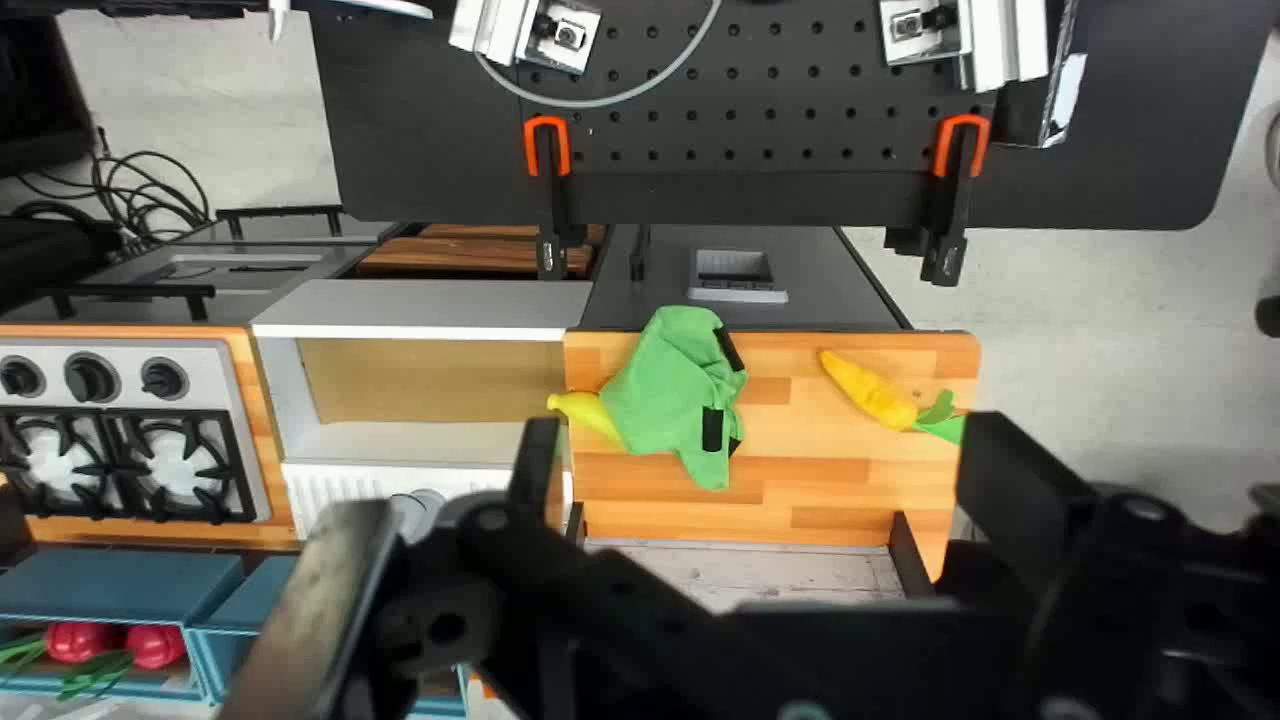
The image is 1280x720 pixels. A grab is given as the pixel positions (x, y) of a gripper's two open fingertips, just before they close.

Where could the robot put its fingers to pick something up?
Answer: [[522, 191], [580, 191]]

